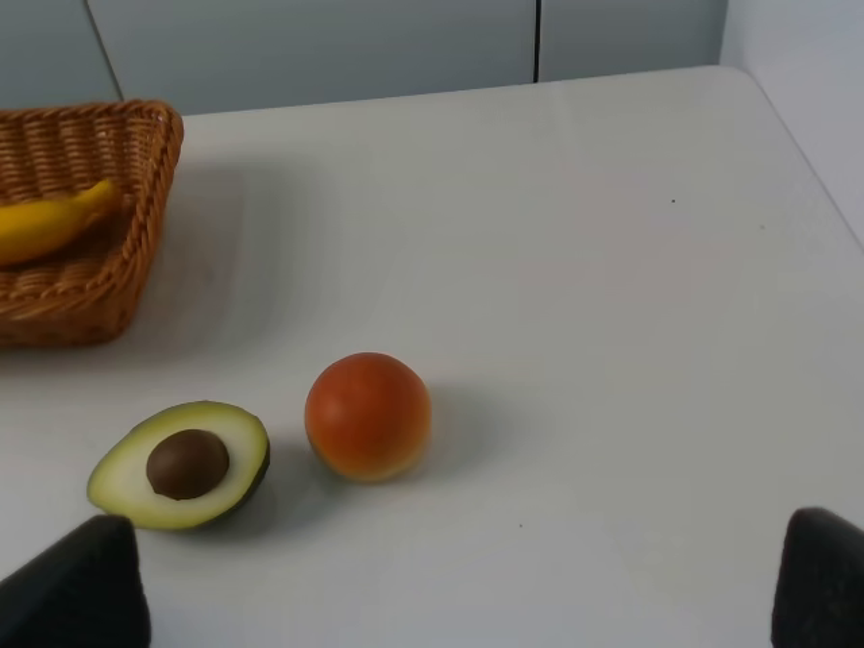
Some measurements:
(1) left or right for the basket seen at (x=81, y=299)
Solution: left
(2) Along the direction of approach, how far does the basket seen at (x=81, y=299) lie ahead of the tips in cm? Just the number.
Solution: 31.1
